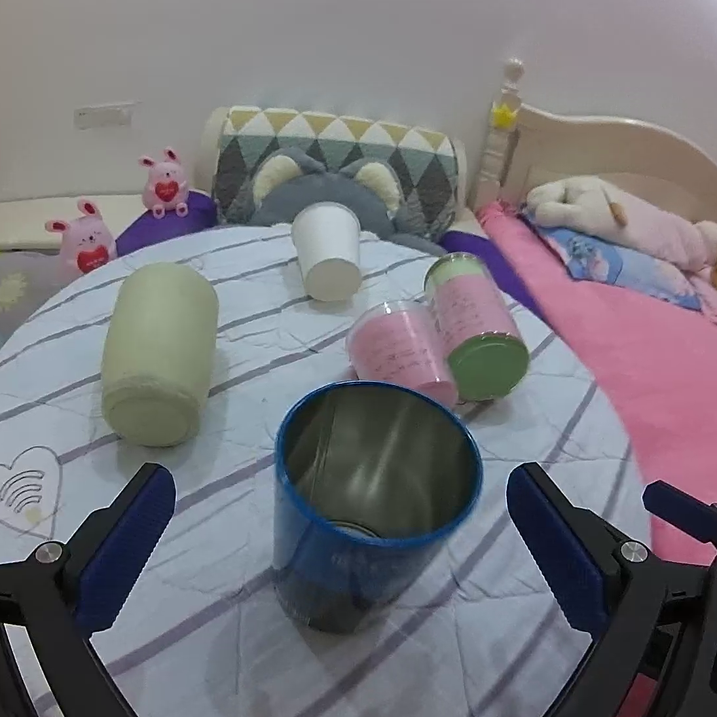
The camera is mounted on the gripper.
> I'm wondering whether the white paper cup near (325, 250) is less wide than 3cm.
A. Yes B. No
B
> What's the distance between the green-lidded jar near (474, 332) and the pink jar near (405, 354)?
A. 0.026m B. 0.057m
B
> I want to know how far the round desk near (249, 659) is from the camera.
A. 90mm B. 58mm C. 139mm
C
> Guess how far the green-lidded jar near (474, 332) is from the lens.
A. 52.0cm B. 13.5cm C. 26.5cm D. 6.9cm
C
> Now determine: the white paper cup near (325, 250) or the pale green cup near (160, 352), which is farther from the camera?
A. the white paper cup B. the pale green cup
A
